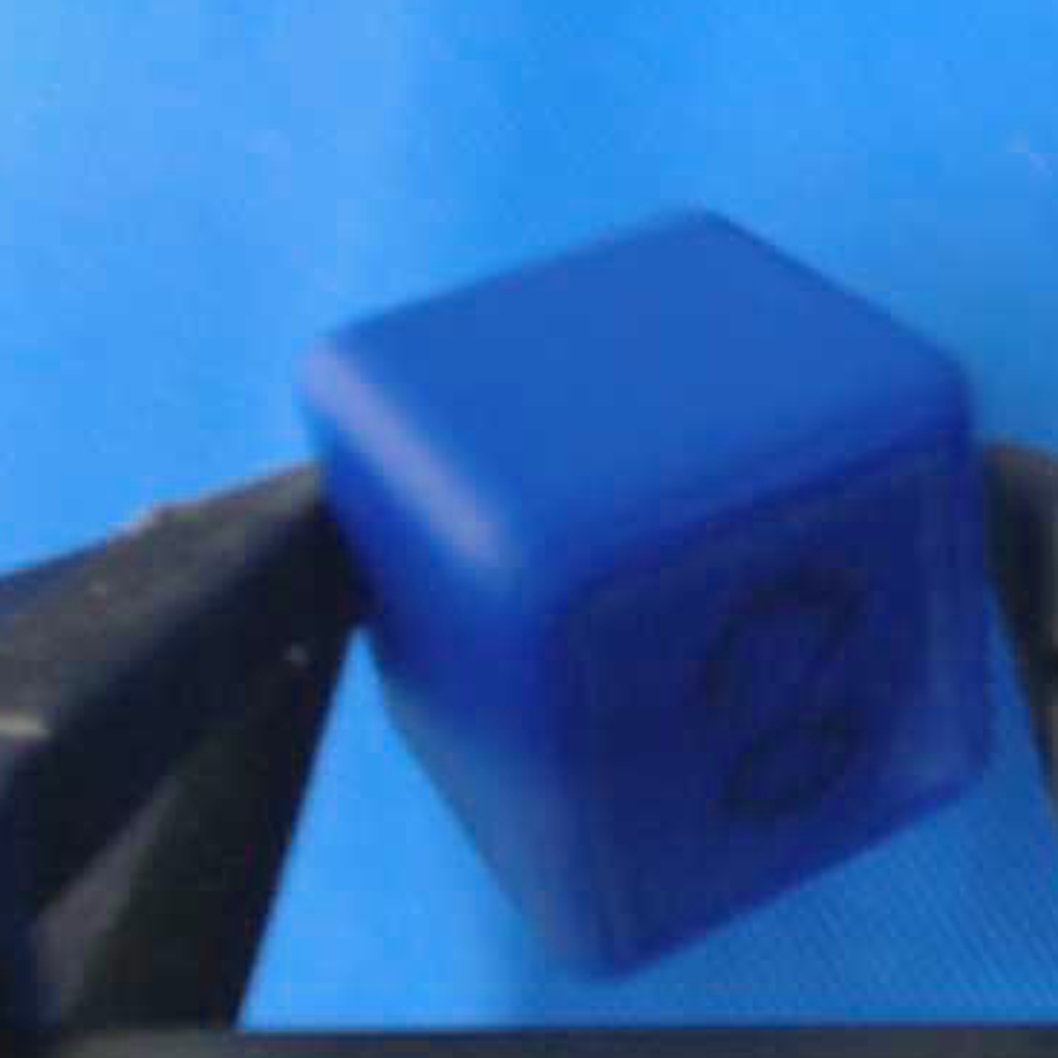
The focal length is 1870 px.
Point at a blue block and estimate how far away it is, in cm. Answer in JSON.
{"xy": [652, 615], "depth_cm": 11.3}
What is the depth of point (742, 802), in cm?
12.4
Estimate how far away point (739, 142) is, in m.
0.197
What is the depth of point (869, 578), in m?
0.123
